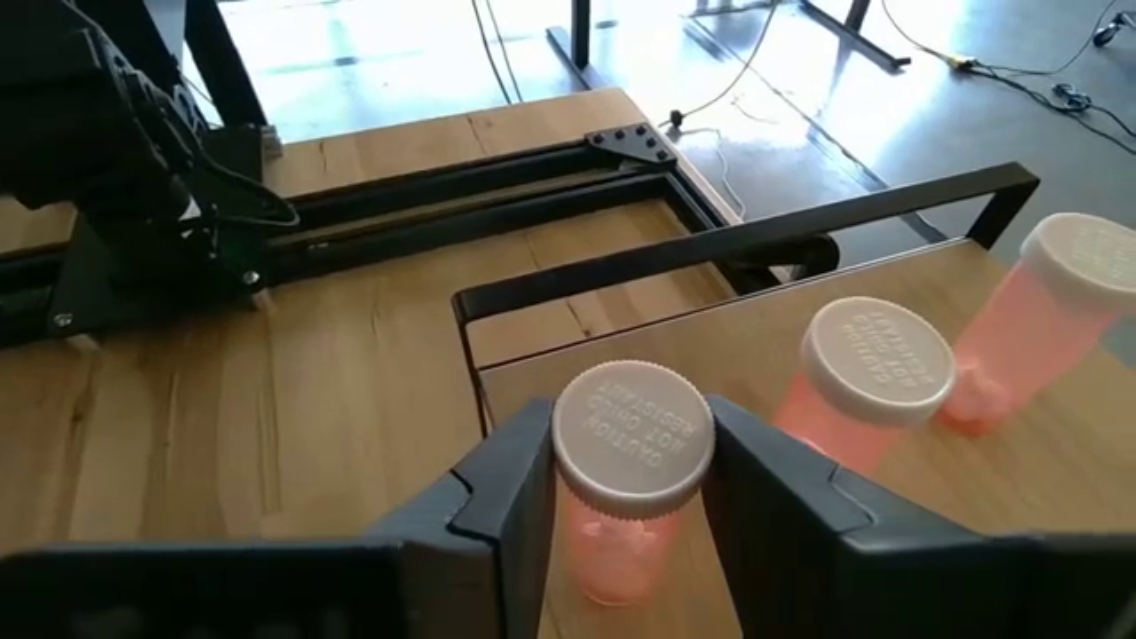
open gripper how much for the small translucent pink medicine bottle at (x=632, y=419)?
approximately 21 mm
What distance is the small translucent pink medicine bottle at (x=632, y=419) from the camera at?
approximately 94 mm
